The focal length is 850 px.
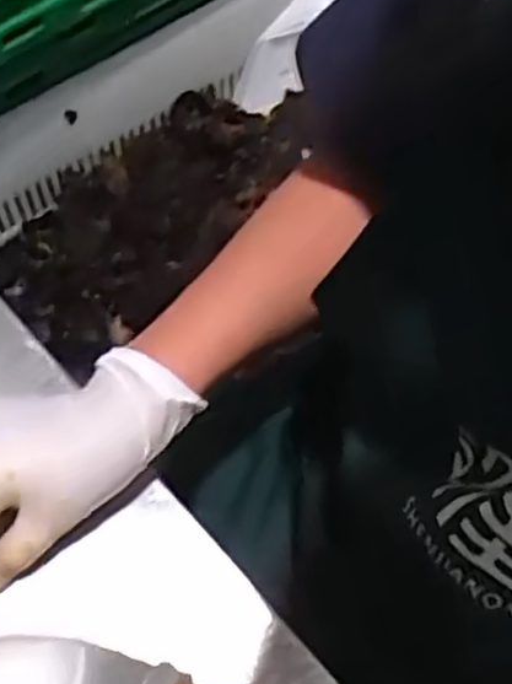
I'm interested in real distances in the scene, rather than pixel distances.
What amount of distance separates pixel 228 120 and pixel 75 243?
227 mm

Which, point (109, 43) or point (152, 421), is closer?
point (152, 421)

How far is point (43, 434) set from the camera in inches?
15.52

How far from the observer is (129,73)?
94.4 centimetres

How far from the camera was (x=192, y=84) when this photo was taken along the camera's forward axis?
3.303 ft

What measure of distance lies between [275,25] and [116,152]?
0.749ft

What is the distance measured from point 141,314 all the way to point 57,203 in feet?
0.666

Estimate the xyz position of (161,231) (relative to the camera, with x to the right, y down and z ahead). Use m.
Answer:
(-0.099, -0.111, 0.896)

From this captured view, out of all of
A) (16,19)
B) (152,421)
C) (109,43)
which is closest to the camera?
(152,421)

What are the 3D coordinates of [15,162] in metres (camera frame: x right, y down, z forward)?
(-0.252, -0.184, 0.907)

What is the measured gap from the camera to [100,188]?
96.2 centimetres

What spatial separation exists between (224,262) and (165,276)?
16.72 inches

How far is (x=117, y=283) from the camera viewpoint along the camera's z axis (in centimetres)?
85.5

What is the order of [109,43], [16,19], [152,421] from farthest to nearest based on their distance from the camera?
1. [109,43]
2. [16,19]
3. [152,421]

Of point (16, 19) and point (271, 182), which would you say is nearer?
point (16, 19)

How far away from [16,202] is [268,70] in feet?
1.059

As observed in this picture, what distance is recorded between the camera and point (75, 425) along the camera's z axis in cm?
40.0

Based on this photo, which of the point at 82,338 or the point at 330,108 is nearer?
the point at 330,108

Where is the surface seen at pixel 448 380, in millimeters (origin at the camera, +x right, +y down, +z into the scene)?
(76, 16, 343)

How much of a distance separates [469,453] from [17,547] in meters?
0.216

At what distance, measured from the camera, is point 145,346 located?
0.439 m

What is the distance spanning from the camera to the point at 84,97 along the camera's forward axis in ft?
3.015

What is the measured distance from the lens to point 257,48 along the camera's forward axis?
1011 mm
